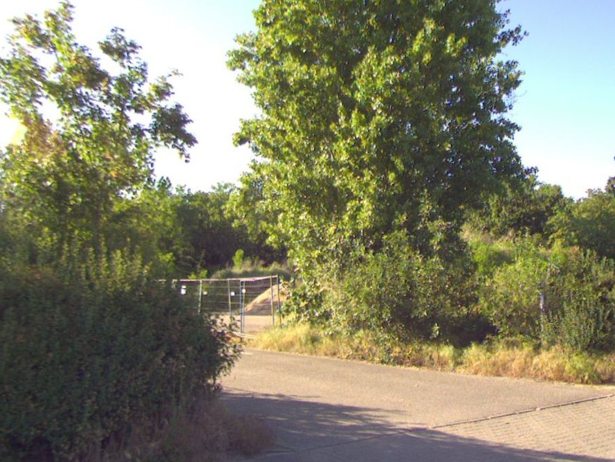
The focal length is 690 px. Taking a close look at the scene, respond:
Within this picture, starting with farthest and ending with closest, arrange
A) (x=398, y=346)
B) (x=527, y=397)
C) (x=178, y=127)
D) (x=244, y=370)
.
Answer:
1. (x=398, y=346)
2. (x=244, y=370)
3. (x=527, y=397)
4. (x=178, y=127)

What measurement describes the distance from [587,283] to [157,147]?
8.64 metres

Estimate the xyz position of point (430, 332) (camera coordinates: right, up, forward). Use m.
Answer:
(2.75, -2.19, 15.16)

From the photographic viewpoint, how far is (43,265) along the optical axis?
614 cm

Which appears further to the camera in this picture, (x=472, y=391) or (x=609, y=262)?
(x=609, y=262)

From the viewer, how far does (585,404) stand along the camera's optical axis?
9.33 metres

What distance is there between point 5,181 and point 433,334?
9272 millimetres

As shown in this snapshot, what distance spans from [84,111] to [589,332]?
29.7 feet

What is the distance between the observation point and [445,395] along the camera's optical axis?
384 inches

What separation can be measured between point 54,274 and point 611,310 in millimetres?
9758

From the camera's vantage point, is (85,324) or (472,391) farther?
(472,391)

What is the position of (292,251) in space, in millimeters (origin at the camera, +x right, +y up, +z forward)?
(-426, -563, 19601)

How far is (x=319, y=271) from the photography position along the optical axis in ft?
59.7

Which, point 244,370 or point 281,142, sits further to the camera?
point 281,142

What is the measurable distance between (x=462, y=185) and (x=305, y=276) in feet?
16.8

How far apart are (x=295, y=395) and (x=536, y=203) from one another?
56.9 m

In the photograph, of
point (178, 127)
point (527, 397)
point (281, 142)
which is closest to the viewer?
point (178, 127)

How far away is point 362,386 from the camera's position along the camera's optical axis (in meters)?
10.5

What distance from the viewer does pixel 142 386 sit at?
225 inches

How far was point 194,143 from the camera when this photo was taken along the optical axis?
6530mm

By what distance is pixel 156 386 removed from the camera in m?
5.83

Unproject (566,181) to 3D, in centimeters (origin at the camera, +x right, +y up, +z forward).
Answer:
(2838, 511, 7562)

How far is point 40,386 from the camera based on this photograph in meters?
5.24
